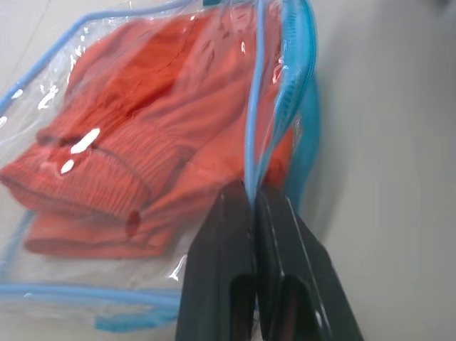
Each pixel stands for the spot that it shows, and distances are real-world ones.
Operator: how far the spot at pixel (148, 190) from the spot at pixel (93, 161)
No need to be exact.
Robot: 3 cm
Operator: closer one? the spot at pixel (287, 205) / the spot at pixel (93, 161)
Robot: the spot at pixel (287, 205)
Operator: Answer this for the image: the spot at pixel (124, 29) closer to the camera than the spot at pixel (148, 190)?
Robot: nope
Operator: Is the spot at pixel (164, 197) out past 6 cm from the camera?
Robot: yep
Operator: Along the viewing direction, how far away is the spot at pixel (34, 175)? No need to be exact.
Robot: 14 cm
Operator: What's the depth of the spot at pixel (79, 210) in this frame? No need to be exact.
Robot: 13 cm
